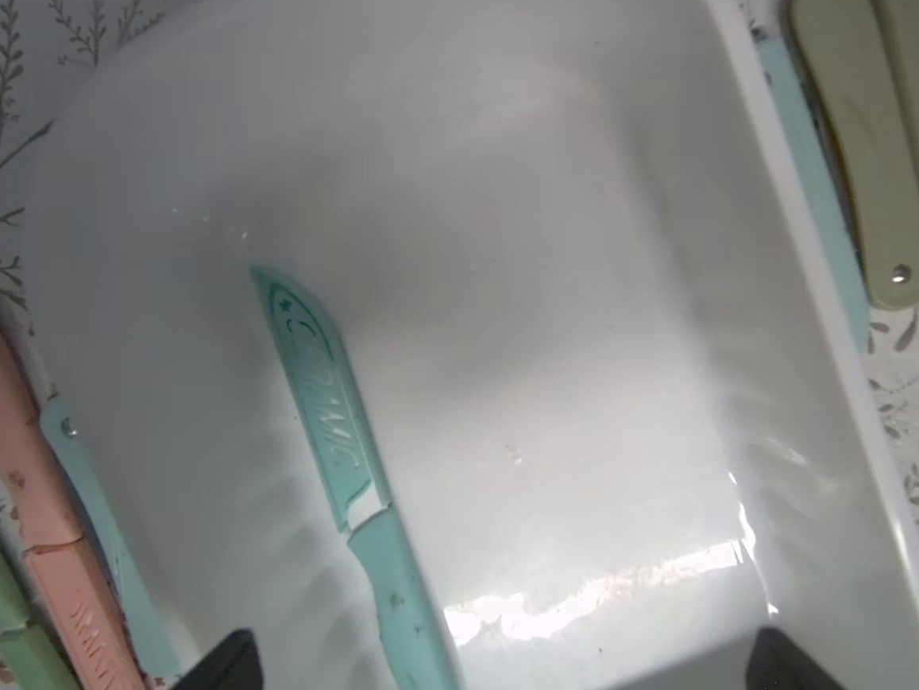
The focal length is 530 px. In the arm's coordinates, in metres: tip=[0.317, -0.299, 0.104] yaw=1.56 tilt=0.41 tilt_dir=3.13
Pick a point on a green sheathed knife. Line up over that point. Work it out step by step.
Green sheathed knife: pixel (314, 358)
Where the gripper would land: (502, 497)
Offset right in the image ≈ -0.059 m
Offset up in the image ≈ 0.044 m
Image right, in the arm's axes = (cos(yaw), sin(yaw)) = (cos(1.56), sin(1.56)) = (0.011, 1.000)
Image up, in the arm's axes = (-sin(yaw), cos(yaw)) = (-1.000, 0.011)
Move = offset right × image right + offset up × image up = -0.059 × (0.011, 1.000) + 0.044 × (-1.000, 0.011) = (-0.045, -0.059) m
New position = tip + move = (0.317, -0.299) + (-0.045, -0.059) = (0.272, -0.358) m
Length of the move = √((-0.045)² + (-0.059)²) = 0.074 m
Lined up before the move (within 0.02 m)? 0.074 ≥ 0.02, so no
